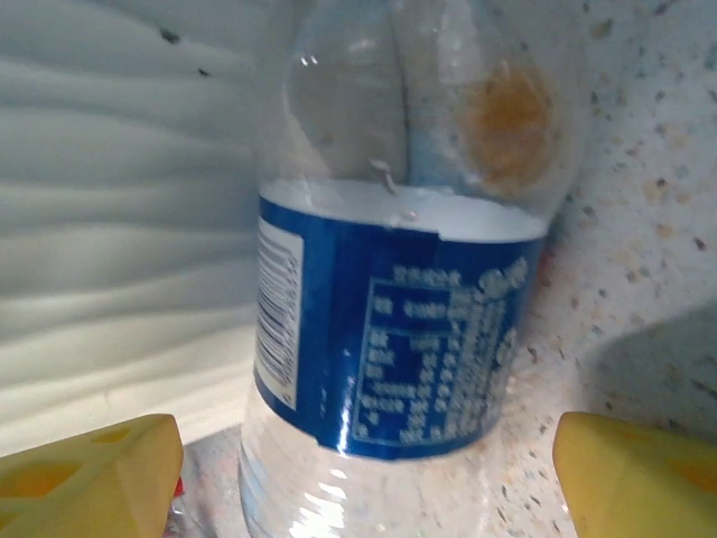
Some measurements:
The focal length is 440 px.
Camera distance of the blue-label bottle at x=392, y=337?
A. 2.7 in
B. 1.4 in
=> A
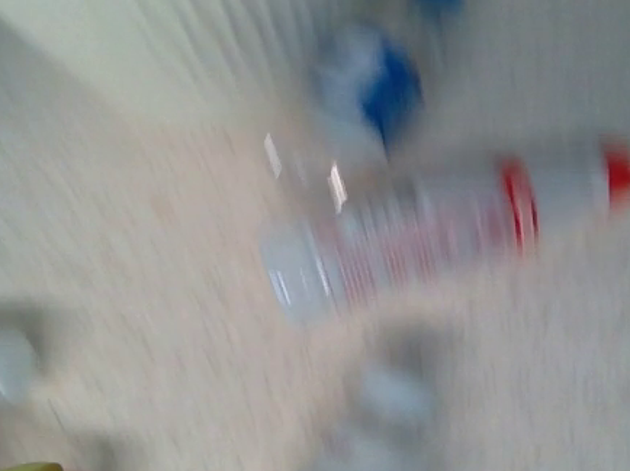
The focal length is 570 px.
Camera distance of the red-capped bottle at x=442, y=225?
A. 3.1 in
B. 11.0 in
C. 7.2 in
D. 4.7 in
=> B
